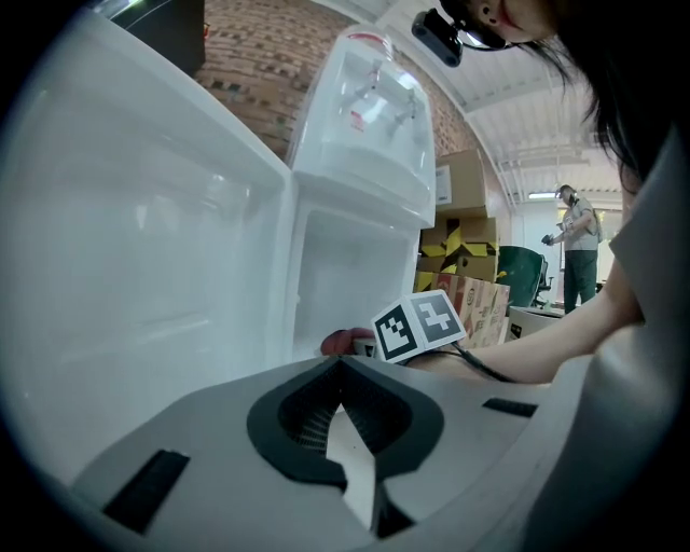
Which is farther away in this picture, point (x=329, y=287) or point (x=313, y=133)?
Point (x=329, y=287).
which of point (x=458, y=316) and point (x=413, y=132) does the camera see from farther away
Point (x=458, y=316).
What distance is point (x=273, y=284) from the camera at? Use millimeters. No need to be exact. Spell it out.
One hundred seventy-eight millimetres.
